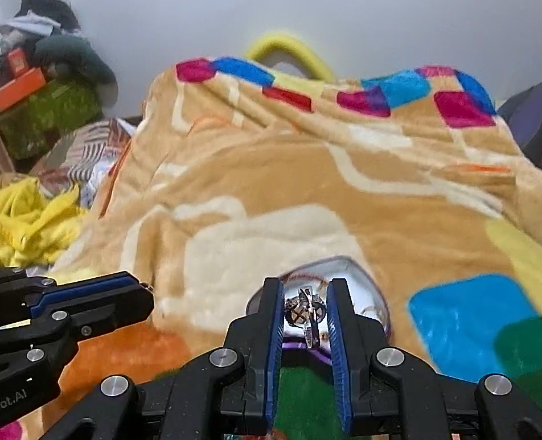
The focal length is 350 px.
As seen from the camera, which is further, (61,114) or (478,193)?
(61,114)

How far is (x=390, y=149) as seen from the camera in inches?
22.10

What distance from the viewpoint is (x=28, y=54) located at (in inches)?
47.63

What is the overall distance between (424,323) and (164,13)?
162.1 cm

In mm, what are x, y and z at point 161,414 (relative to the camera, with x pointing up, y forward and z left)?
(-43, 67, 25)

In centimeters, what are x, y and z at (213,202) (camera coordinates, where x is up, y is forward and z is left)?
(1.9, 39.9, 6.6)

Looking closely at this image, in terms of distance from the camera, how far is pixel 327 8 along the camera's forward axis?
1.203 m

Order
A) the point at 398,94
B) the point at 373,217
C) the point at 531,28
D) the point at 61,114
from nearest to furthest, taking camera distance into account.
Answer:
the point at 373,217
the point at 398,94
the point at 531,28
the point at 61,114

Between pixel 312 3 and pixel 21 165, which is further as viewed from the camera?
pixel 21 165

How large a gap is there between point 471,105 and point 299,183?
45.8cm

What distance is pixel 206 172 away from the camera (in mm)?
436

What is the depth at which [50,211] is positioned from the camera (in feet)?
1.970

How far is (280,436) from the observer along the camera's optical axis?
0.638 feet

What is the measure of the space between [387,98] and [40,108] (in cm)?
150.2

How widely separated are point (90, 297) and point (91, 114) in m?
1.876

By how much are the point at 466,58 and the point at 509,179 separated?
3.540 feet

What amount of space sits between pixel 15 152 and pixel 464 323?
2.029 m

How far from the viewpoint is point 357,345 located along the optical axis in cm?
8.4

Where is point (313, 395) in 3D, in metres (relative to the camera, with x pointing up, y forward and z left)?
(-0.118, 0.214, -0.026)

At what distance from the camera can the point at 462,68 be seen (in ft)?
3.974

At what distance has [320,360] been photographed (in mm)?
211

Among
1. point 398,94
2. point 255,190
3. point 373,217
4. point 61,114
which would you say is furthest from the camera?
point 61,114

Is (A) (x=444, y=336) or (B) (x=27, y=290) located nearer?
(B) (x=27, y=290)
